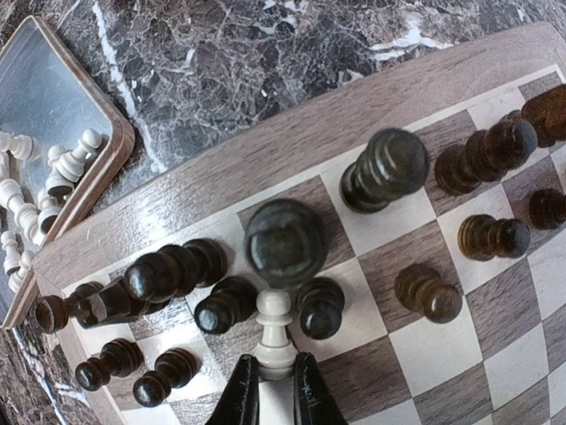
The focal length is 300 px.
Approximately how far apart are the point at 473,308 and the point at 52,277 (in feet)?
0.58

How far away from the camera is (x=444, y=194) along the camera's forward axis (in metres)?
0.09

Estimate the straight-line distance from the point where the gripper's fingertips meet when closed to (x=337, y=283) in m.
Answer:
0.04

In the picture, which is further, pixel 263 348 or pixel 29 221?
pixel 29 221

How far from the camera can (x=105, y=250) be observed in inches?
4.35

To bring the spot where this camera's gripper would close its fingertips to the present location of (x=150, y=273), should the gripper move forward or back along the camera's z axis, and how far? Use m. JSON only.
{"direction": "back", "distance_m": 0.029}

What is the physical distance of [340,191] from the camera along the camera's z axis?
0.310 ft

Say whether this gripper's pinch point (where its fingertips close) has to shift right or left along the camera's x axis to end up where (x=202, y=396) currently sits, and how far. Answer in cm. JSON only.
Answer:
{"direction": "left", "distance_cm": 2.8}

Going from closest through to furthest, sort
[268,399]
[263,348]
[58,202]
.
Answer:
[268,399], [263,348], [58,202]

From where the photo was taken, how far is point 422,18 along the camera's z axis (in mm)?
118

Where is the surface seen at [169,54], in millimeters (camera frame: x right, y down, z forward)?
(-55, -82, 136)

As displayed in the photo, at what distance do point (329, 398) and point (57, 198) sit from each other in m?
0.16

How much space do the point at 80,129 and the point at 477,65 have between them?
195 mm

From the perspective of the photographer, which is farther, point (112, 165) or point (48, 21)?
point (48, 21)

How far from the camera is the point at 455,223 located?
9.1 centimetres

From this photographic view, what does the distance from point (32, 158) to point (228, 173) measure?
0.15 metres

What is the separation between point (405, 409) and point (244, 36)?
176mm

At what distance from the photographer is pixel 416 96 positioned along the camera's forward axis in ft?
0.31

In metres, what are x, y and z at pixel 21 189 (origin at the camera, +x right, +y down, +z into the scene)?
(-0.164, -0.015, 0.149)

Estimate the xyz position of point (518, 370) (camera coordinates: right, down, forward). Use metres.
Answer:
(0.098, 0.063, 0.083)

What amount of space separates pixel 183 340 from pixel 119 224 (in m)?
0.05

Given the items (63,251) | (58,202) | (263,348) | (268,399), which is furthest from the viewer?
(58,202)

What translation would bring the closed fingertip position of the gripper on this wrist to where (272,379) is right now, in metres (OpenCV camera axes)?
(-0.001, -0.005, -0.017)

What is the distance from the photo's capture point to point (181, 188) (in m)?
0.11

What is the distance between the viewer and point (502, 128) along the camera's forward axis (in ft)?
0.18

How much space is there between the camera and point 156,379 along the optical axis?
8.3cm

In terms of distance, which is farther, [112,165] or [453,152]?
[112,165]
